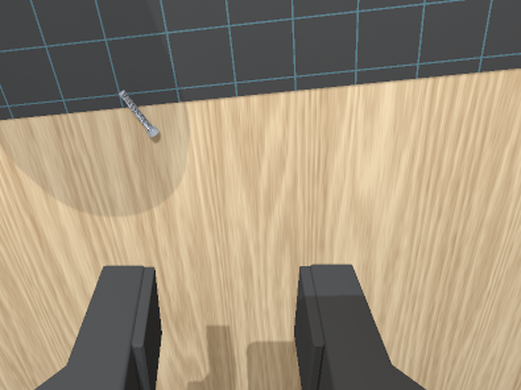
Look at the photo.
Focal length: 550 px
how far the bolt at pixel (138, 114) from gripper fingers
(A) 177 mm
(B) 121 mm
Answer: (B) 121 mm
